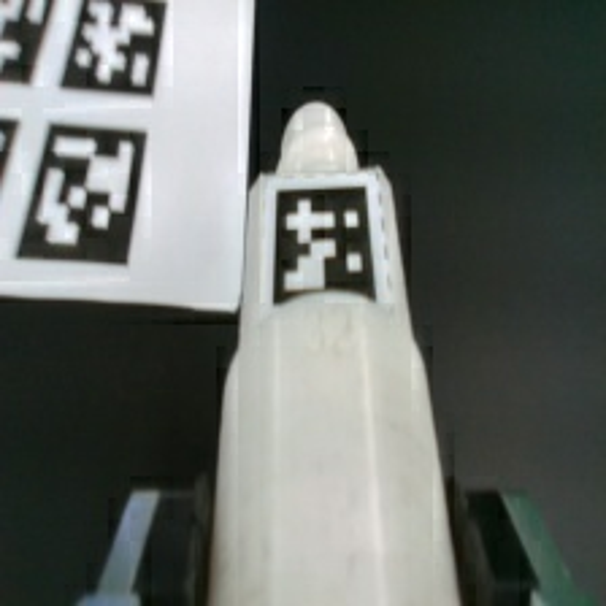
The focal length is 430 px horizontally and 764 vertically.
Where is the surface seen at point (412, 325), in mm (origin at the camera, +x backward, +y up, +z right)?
(-186, -7, 46)

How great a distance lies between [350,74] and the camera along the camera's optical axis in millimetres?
240

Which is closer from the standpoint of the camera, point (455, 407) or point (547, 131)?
point (455, 407)

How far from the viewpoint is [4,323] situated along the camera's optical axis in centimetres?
17.0

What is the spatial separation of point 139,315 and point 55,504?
49 millimetres

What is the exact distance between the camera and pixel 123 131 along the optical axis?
0.209 m

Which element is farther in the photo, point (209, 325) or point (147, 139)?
point (147, 139)

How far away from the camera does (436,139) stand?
0.227 metres

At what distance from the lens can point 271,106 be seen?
22.5cm

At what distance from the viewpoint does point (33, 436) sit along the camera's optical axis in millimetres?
156

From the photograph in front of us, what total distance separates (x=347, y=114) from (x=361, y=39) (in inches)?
1.59

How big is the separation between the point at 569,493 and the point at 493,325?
47 mm

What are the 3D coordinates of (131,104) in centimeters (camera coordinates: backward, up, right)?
(-21.6, 5.5, -8.9)

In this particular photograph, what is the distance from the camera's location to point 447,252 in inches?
7.93

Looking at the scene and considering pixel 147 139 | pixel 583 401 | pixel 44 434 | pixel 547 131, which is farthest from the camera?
pixel 547 131

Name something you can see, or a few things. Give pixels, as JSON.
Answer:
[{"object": "white cylinder leg", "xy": [331, 380]}]

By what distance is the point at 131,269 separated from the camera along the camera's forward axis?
0.601 feet
